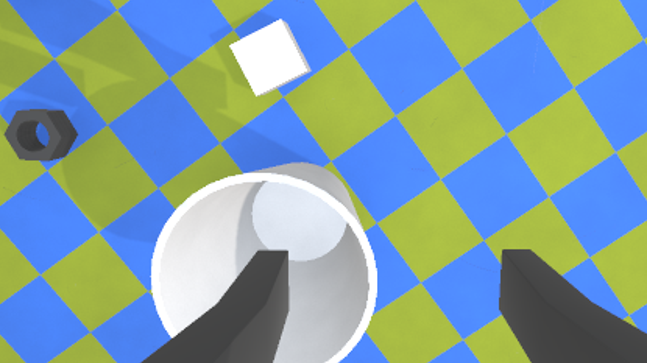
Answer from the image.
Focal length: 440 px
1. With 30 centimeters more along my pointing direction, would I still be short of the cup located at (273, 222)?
no
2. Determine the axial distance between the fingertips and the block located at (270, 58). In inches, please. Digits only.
4.4
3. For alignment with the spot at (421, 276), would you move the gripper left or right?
right
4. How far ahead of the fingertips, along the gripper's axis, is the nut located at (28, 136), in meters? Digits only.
0.127
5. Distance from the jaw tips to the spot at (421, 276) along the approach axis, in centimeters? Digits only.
12.7
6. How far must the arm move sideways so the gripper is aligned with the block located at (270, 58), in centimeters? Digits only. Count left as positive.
5.4
